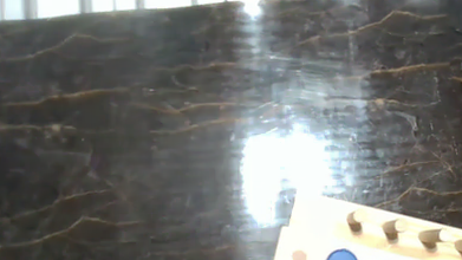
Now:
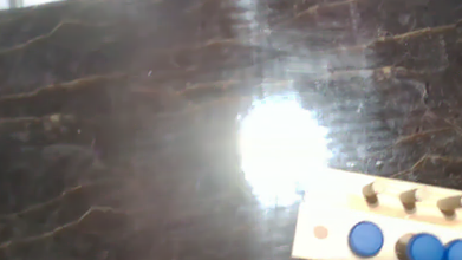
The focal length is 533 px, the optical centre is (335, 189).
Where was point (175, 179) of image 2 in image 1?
[166, 194]
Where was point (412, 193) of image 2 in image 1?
[393, 224]
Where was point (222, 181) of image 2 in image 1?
[212, 199]
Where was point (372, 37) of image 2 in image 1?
[368, 69]
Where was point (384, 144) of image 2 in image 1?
[372, 174]
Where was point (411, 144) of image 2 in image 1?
[399, 175]
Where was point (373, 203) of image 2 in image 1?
[357, 231]
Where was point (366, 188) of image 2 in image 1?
[349, 216]
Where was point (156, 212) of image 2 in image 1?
[145, 225]
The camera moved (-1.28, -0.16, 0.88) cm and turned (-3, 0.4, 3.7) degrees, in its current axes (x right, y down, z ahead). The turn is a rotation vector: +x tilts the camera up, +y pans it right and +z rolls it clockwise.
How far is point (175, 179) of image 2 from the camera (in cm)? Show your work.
Same point in image 1: (166, 194)
Lens distortion: small
Without the rotation = (166, 194) rotated by (3, -0.4, -3.7) degrees = (162, 177)
Disparity in x = 162 - 175 = -13 px
Pixels from centre = 162 - 335 = -173 px
Depth = (focal length · move right - pixels from centre · move ahead) / disparity = (533 · (-1.28) - (-173) · 0.88) / (-13) = (-682.24 - (-152.24)) / (-13) = -530 / (-13) = 40.8 cm
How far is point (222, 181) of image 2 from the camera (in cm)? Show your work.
Same point in image 1: (212, 199)
Lens distortion: small
Without the rotation = (212, 199) rotated by (3, -0.4, -3.7) degrees = (208, 179)
Disparity in x = 208 - 222 = -14 px
Pixels from centre = 208 - 335 = -127 px
Depth = (focal length · move right - pixels from centre · move ahead) / disparity = (533 · (-1.28) - (-127) · 0.88) / (-14) = (-682.24 - (-111.76)) / (-14) = -570.48 / (-14) = 40.7 cm
